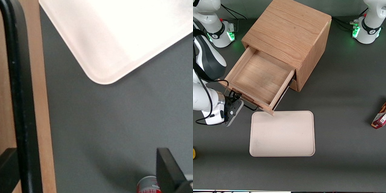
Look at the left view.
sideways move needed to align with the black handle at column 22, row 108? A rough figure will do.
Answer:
The left/right gap between the gripper fingers and the black handle at column 22, row 108 measures 3 centimetres to the left.
